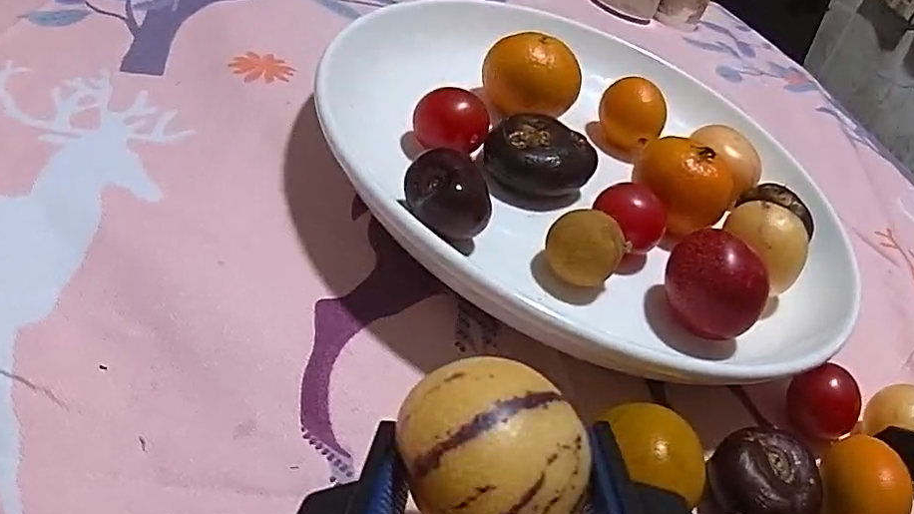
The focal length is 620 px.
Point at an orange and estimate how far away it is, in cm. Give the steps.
Position in the image: (531, 71)
Edges: (482, 73), (581, 75)
Size in pixels = sqrt((581 - 482)**2 + (75 - 73)**2) = 99 px
Actual size ~ 4.6 cm
Depth = focal length * actual size / size in pixels = 620 * 4.6 / 99 = 28.8 cm
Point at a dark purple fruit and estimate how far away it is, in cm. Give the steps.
Position in the image: (448, 197)
Edges: (415, 160), (483, 228)
Size in pixels = sqrt((483 - 415)**2 + (228 - 160)**2) = 96 px
Actual size ~ 3.2 cm
Depth = focal length * actual size / size in pixels = 620 * 3.2 / 96 = 20.7 cm
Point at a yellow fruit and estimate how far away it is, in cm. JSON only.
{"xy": [492, 449], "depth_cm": 9.6}
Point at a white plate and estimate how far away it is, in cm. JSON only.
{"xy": [398, 53], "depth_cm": 27.3}
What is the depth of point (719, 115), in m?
0.338
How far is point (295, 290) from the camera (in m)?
0.186
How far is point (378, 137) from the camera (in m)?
0.236
